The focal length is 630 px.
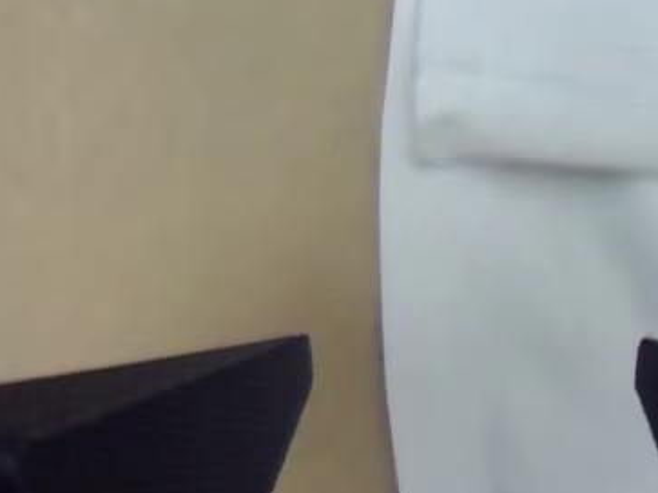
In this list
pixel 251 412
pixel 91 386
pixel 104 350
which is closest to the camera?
pixel 91 386

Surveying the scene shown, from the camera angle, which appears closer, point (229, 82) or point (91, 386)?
point (91, 386)

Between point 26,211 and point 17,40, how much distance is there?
0.058 m

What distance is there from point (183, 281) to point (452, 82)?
0.326 feet

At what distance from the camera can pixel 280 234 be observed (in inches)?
7.19

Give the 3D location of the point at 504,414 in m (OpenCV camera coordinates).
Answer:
(0.051, 0.051, 0.179)

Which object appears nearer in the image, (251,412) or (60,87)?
(251,412)

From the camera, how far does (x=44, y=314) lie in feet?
0.577

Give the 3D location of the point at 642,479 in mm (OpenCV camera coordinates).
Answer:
(98, 79, 177)

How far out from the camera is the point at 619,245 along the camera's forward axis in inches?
7.37

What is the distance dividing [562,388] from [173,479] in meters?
0.142

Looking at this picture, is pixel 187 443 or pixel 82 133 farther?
pixel 82 133

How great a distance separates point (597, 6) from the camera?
18.8cm

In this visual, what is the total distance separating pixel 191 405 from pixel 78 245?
120mm

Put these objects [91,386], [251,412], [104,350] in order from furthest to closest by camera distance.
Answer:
[104,350], [251,412], [91,386]

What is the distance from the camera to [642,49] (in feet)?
0.614

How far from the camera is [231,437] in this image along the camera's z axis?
3.38 inches

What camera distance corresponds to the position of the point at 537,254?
186mm

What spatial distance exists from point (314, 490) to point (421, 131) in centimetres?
11.0

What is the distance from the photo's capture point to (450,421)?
17.8 centimetres

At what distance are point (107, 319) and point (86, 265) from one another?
0.017 m

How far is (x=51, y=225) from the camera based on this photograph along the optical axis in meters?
0.180

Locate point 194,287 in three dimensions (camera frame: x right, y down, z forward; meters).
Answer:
(-0.039, 0.012, 0.179)
